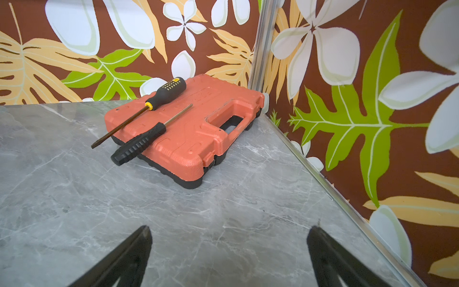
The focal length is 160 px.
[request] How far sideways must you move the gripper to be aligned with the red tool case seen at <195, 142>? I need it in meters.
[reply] left: 0.048 m
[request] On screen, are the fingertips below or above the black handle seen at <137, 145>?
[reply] below
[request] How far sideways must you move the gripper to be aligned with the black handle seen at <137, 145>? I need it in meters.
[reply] left: 0.111 m
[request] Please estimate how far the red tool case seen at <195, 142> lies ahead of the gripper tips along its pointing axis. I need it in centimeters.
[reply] 13.6 cm
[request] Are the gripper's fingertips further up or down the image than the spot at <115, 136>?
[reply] down
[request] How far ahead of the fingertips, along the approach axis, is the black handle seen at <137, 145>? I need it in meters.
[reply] 0.109 m
